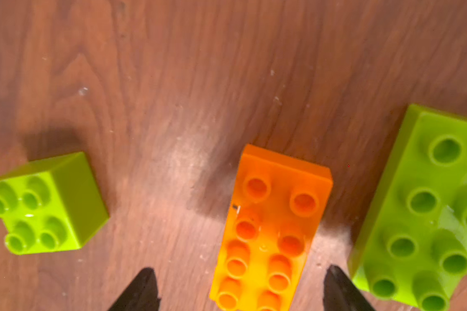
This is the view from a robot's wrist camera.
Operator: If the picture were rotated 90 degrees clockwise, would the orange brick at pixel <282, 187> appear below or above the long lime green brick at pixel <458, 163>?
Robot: Above
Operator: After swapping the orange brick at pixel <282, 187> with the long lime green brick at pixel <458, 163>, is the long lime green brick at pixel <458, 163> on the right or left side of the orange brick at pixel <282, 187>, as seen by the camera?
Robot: Left
